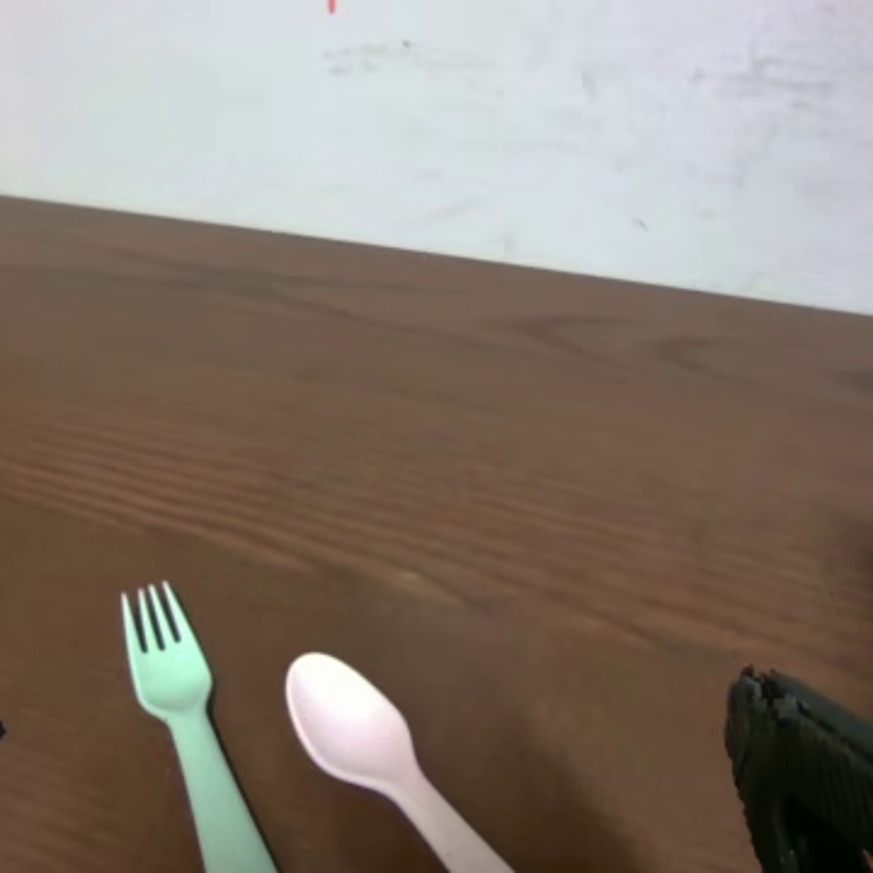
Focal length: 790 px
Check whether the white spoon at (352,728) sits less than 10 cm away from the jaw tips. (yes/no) no
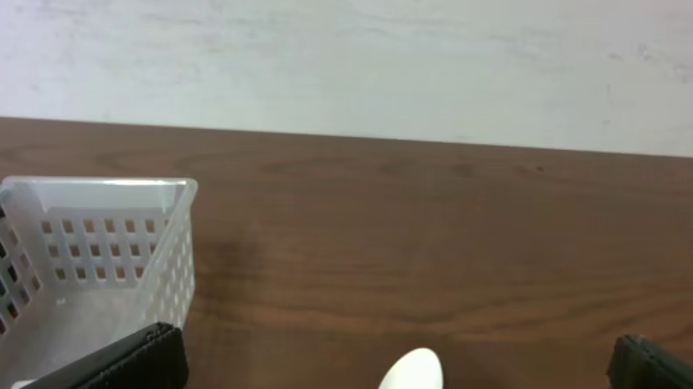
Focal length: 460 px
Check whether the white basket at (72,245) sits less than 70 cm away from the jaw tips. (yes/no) yes
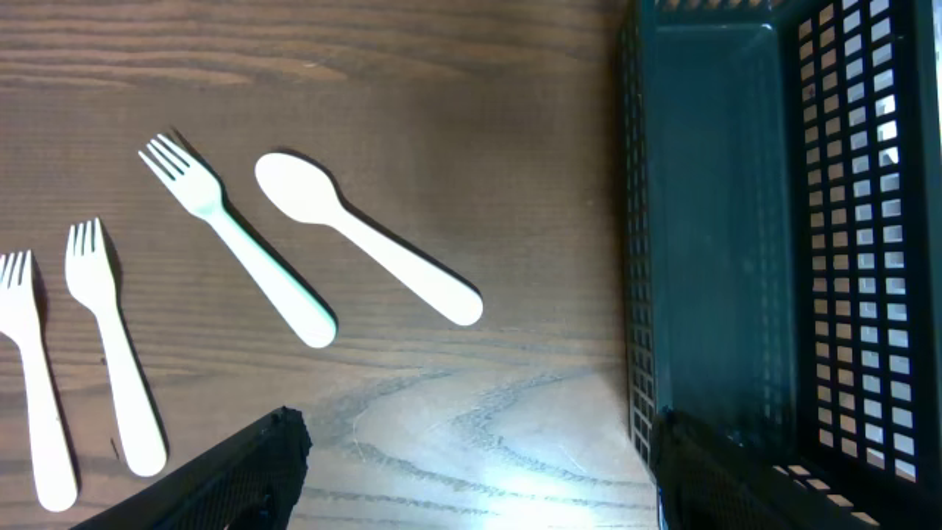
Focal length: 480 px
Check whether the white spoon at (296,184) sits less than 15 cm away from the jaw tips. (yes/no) no
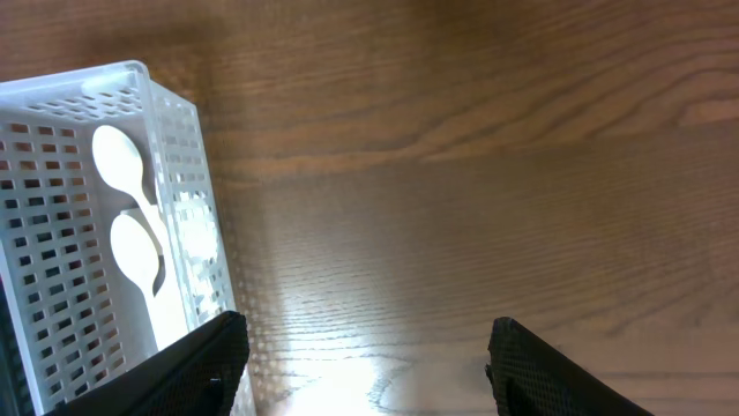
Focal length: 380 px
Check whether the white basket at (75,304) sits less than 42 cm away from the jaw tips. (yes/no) yes
